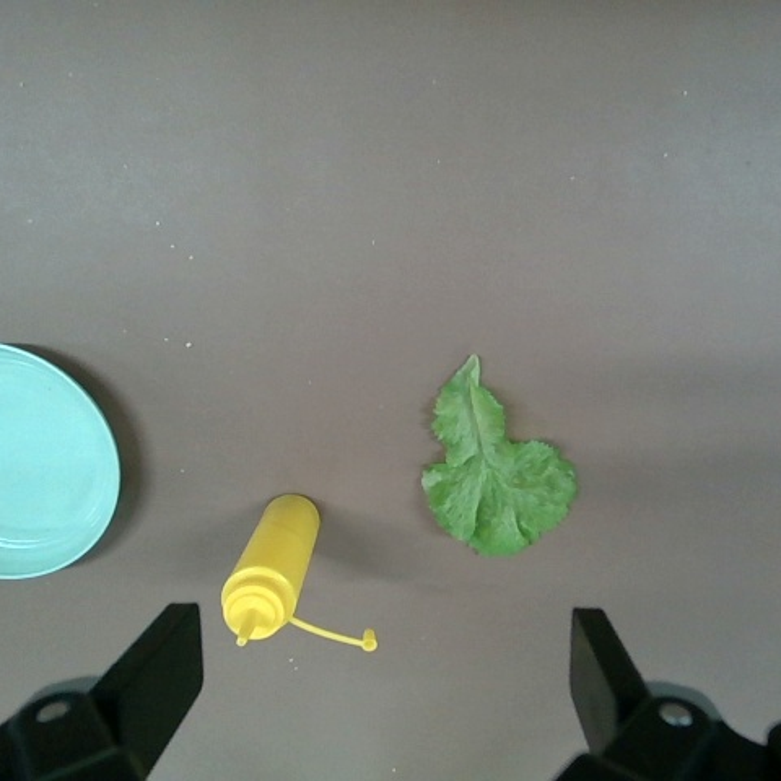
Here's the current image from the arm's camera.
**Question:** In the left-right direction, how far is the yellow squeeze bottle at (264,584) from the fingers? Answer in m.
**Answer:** 0.090 meters left.

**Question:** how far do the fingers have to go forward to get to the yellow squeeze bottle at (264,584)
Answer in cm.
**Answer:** Around 21.2 centimeters.

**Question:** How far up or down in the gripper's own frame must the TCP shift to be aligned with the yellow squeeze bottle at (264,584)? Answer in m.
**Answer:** 0.082 meters down.

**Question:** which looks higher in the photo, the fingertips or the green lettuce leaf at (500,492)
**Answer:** The green lettuce leaf at (500,492).

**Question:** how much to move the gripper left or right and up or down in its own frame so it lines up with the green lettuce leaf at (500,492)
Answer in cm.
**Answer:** 7.0 centimeters right, then 6.5 centimeters down.

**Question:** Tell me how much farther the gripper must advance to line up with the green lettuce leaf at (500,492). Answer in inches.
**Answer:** Around 14.0 inches.

